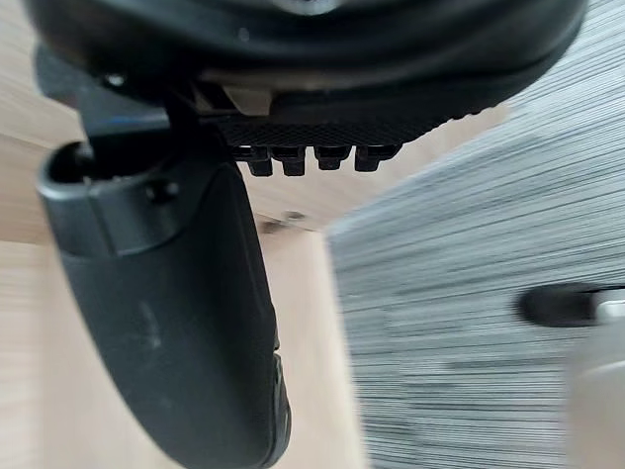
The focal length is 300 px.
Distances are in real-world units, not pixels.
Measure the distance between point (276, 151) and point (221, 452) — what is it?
0.302 feet

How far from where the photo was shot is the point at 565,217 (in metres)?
0.489

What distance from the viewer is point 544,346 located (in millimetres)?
481

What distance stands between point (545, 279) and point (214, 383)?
598mm

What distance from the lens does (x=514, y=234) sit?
526mm

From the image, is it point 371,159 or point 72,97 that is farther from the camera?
point 371,159

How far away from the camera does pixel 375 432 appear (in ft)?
2.037

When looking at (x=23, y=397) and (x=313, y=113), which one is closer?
(x=313, y=113)

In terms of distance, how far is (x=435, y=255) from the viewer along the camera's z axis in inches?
23.53

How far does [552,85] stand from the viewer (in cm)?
52.4

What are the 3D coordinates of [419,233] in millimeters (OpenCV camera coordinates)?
(225, -3, 623)

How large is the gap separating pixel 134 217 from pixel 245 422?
52 millimetres

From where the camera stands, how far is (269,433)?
0.076 metres

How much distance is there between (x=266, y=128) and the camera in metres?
0.074

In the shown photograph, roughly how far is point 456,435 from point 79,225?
0.680m

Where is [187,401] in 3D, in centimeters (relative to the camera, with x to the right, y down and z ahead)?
(-2.5, 3.3, 6.0)

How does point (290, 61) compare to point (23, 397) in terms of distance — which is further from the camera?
point (23, 397)

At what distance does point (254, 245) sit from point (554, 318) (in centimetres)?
58.0

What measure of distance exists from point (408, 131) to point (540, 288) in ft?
1.840

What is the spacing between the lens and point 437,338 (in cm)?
57.6

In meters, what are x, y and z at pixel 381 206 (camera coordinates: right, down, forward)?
(0.157, -0.065, 0.681)

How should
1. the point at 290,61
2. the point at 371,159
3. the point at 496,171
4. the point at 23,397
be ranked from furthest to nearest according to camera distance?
the point at 496,171 → the point at 23,397 → the point at 371,159 → the point at 290,61

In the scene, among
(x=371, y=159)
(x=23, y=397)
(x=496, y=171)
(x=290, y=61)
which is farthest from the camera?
(x=496, y=171)
